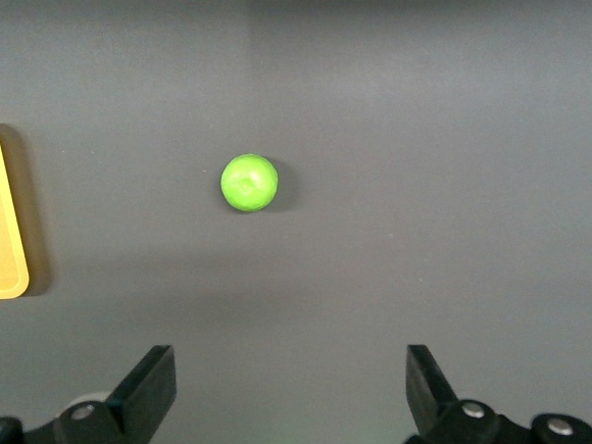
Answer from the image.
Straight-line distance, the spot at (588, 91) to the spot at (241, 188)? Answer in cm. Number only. 49.9
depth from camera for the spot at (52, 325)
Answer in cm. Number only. 63.8
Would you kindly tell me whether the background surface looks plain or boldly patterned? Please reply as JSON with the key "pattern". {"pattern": "plain"}
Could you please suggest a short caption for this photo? Round green object near gripper
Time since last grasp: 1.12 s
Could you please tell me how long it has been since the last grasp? It has been 1.12 s since the last grasp.
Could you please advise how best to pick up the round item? Grip gently so it doesn't roll
